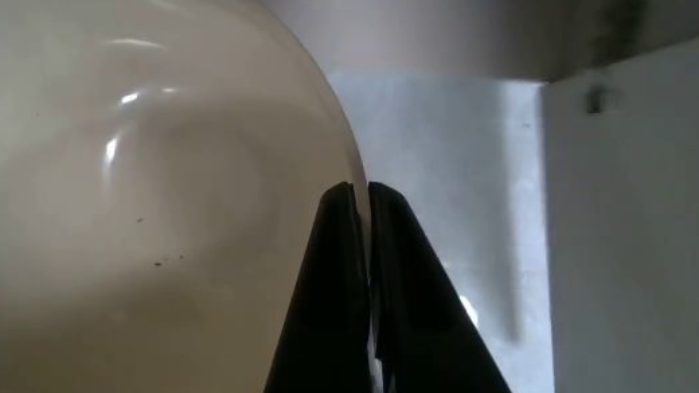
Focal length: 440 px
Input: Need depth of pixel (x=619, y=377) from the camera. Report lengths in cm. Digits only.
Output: 37.6
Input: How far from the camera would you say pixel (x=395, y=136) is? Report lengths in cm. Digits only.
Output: 62.9
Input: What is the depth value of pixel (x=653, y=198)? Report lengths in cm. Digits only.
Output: 31.3
